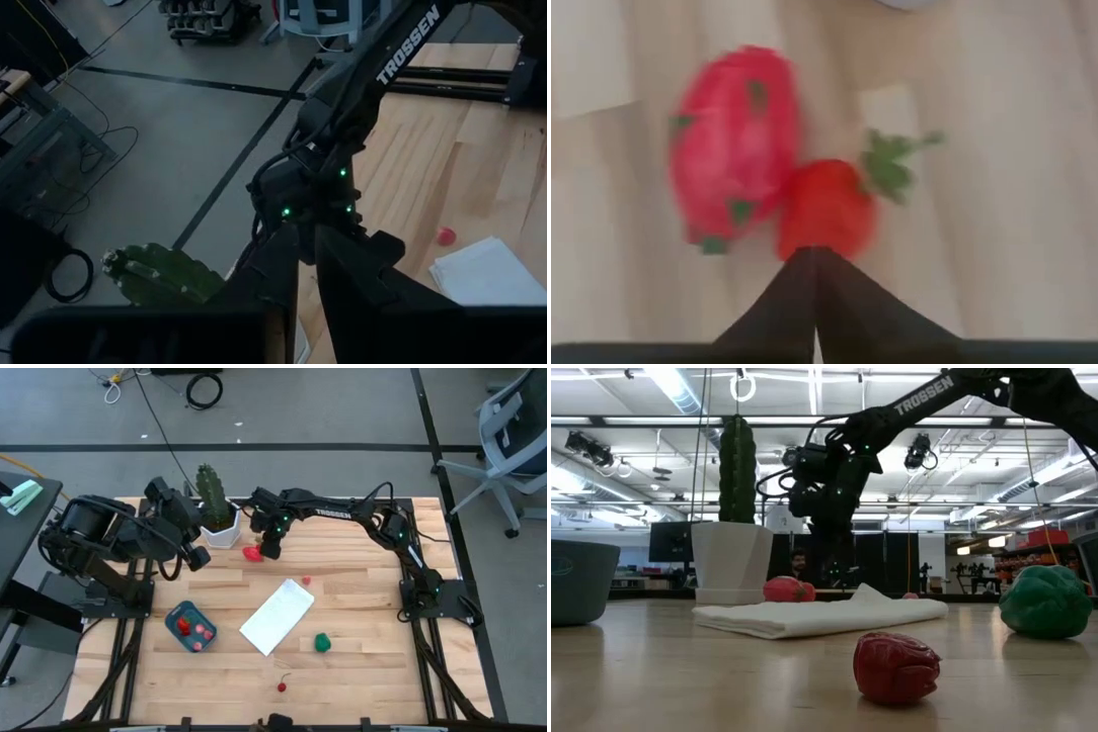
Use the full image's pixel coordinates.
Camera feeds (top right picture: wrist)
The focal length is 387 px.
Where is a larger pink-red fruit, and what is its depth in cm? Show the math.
Position in the image: (734, 145)
Edges: (734, 53), (734, 236)
Apparent size = 236 − 53 = 183 px
True size ≈ 6.4 cm
Distance from the camera = focal length × true size / apparent size = 387 × 6.4 / 183 = 13.5 cm
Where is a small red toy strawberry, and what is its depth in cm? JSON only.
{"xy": [823, 210], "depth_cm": 13.1}
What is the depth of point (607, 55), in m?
0.177
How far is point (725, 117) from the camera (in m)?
0.123
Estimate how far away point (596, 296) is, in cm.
17.5
